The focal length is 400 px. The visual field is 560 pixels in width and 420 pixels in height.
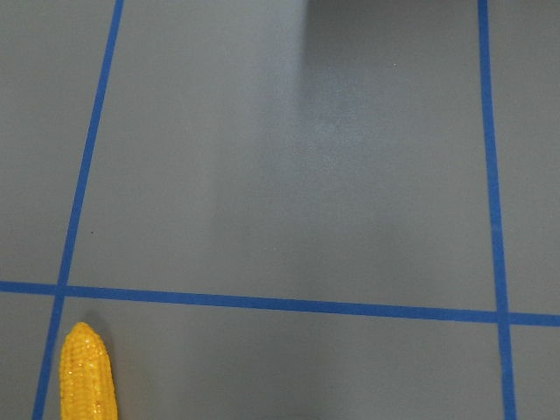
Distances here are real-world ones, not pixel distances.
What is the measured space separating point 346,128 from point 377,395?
24.6cm

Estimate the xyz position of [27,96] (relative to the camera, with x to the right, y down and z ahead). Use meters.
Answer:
(-0.277, -0.123, 0.440)

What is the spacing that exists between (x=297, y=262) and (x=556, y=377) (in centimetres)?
23.6

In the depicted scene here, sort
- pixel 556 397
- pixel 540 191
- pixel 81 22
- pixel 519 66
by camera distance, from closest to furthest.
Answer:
pixel 556 397 → pixel 540 191 → pixel 519 66 → pixel 81 22

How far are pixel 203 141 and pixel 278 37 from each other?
0.141m

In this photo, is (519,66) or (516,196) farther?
(519,66)

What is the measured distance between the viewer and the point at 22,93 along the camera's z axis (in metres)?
0.442

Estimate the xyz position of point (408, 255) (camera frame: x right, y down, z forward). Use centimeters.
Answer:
(11.6, 4.2, 36.7)

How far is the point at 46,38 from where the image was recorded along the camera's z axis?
457 millimetres

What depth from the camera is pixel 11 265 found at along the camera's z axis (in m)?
0.394

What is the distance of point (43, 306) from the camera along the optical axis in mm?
381

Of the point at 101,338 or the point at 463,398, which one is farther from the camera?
the point at 101,338

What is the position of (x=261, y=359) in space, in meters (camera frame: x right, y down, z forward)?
(-0.017, 0.132, 0.355)

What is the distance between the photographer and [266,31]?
43.6 centimetres

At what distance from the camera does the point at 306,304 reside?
363mm

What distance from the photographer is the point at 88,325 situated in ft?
1.225

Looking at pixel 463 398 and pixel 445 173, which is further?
pixel 445 173

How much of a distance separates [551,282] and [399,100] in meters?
0.216

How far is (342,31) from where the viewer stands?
1.407 feet

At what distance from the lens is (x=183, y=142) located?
41.2 centimetres

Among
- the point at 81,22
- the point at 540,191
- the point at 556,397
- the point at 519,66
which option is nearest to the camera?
the point at 556,397

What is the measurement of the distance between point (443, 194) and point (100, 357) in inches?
13.26

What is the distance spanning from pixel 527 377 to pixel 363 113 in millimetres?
275
